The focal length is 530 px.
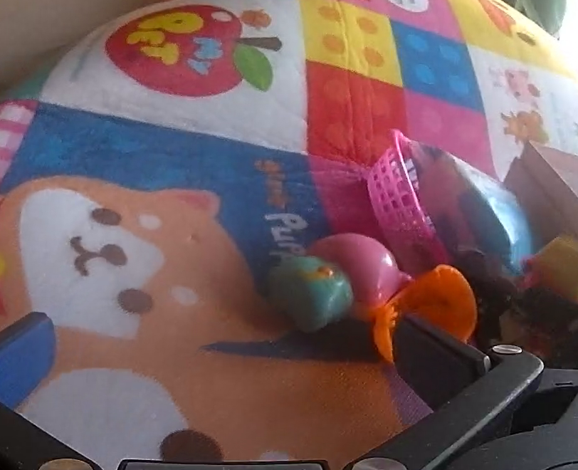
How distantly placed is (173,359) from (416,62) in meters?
0.396

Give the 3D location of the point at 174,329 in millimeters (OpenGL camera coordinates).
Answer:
(-50, -42, -229)

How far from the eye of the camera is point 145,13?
1.447ft

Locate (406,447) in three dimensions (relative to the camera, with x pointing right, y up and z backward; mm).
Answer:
(18, -31, -72)

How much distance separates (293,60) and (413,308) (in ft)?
0.833

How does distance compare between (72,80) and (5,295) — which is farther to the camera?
(72,80)

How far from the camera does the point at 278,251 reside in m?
0.301

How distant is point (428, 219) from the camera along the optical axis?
303 millimetres

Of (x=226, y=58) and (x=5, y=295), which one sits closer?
(x=5, y=295)

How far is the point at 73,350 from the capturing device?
0.199m

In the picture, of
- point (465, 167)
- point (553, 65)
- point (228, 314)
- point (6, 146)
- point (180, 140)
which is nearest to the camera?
point (228, 314)

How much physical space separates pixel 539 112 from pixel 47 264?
0.524 meters

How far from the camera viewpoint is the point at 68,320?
21.0 centimetres

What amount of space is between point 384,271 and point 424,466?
0.191 m

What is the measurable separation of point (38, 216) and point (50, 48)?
51.6 centimetres

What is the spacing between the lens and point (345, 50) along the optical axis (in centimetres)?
46.0

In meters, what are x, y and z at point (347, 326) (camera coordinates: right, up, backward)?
(0.030, -0.046, -0.264)

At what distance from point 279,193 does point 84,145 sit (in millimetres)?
132

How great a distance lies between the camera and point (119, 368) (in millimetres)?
201

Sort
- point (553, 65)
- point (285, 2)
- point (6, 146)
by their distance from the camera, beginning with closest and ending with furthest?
point (6, 146), point (285, 2), point (553, 65)

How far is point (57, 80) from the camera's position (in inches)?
13.72

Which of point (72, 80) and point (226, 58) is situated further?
point (226, 58)

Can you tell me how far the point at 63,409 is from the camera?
0.175 m
